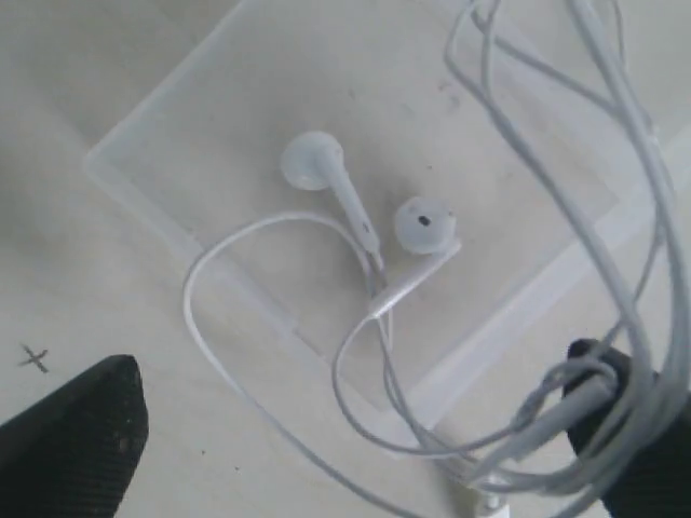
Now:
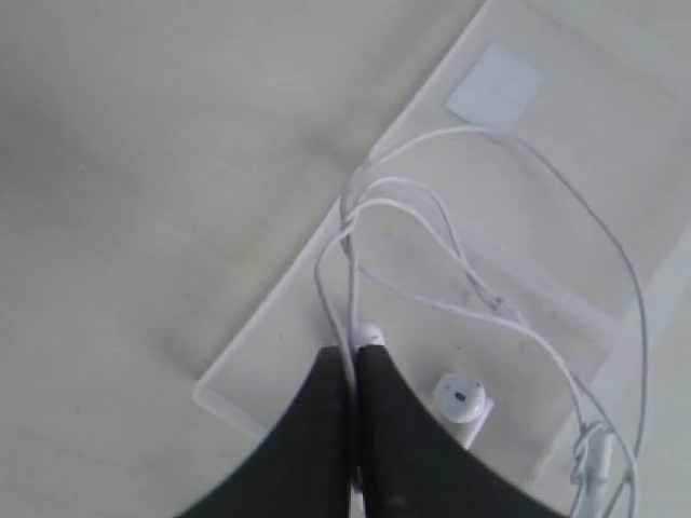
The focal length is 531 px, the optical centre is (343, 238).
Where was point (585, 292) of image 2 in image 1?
[611, 120]
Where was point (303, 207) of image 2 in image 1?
out of view
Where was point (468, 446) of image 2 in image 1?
[421, 280]
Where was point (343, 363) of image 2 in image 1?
on the gripper
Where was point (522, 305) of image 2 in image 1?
[524, 124]
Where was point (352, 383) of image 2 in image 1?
on the gripper
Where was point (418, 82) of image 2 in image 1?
out of view
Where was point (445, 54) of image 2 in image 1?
out of view
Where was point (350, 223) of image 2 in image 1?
out of view
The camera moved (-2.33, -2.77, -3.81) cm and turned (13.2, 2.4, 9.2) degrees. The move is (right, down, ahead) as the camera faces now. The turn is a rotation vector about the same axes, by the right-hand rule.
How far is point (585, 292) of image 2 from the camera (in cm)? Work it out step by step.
In image 1: (611, 120)
Lens distortion: small
Without the rotation = (611, 120) rotated by (-13.2, -2.4, -9.2) degrees = (564, 208)
Parallax in y = 208 - 292 = -84 px
Pixels from centre = 208 - 238 = -30 px
Depth = (focal length * move down - pixels from centre * move ahead) / parallax = (531 * (-2.77) - (-30) * (-3.81)) / (-84) = (-1470.87 - 114.3) / (-84) = -1585.17 / (-84) = 18.9 cm
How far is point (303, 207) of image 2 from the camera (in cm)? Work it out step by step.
In image 1: out of view, so can't triangulate
Depth by eye ≈ 19.2 cm
